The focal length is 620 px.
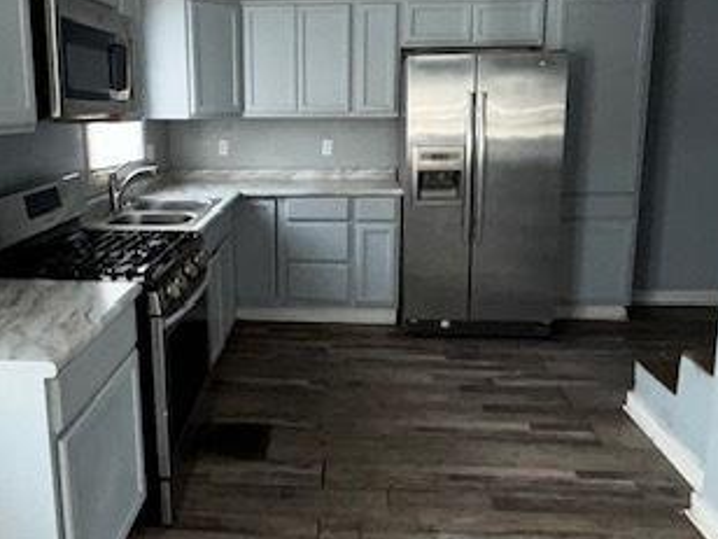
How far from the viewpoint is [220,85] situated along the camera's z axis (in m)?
3.83

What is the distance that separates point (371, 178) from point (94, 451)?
310 cm

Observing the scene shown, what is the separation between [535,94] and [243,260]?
2066 millimetres

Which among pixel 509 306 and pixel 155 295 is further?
pixel 509 306

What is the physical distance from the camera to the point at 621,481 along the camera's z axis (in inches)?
103

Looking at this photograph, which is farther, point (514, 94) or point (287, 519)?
point (514, 94)

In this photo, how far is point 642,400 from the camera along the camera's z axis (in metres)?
3.11

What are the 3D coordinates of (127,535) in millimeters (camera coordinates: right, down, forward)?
(-742, 825, 1982)

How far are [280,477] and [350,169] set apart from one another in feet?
8.32

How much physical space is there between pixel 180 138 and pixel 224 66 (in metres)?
0.77

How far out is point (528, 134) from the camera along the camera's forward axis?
3.79 meters

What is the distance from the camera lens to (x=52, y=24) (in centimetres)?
179

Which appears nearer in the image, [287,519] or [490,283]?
[287,519]

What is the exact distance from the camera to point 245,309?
4166mm

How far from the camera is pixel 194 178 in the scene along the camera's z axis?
172 inches

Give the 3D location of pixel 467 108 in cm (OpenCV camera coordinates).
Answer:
(63, -98, 373)

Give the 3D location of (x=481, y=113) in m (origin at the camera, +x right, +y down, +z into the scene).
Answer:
(0.71, -0.95, 3.74)

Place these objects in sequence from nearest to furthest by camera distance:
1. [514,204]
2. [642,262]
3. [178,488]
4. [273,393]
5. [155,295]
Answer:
[155,295] < [178,488] < [273,393] < [514,204] < [642,262]

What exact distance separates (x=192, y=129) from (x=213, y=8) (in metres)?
0.97

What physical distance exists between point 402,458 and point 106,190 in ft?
6.59

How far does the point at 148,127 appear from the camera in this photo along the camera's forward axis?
13.1 ft

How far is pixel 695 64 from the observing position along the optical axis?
435cm

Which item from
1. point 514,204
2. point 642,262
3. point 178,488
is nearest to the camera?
point 178,488
